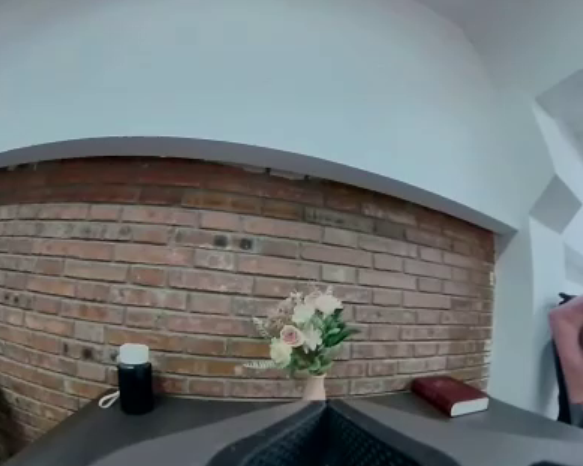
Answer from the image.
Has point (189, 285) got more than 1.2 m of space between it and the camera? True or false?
false
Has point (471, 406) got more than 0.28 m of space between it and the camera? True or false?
true
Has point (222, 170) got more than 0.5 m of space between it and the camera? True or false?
true
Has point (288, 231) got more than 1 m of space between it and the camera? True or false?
false
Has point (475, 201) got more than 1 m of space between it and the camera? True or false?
false
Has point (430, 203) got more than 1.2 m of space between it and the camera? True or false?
false
